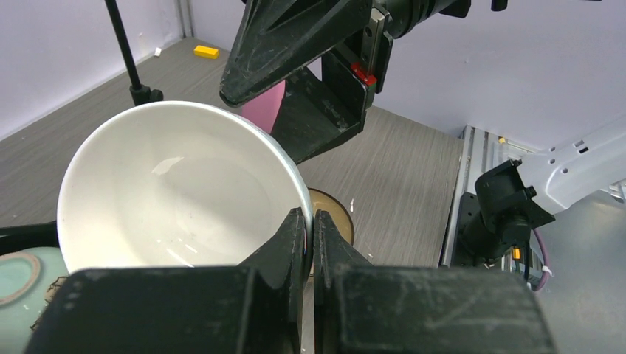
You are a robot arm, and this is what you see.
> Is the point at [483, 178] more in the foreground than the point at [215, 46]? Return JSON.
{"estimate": true}
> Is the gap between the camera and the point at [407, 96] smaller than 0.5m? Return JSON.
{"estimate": false}
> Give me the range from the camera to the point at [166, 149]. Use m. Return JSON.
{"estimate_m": 0.157}
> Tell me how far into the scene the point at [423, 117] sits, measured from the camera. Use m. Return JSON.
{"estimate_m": 0.716}
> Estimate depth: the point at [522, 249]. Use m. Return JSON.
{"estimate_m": 0.493}
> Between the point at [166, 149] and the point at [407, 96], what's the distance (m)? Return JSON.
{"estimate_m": 0.632}
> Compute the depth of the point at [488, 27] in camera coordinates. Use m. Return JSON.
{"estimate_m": 0.556}
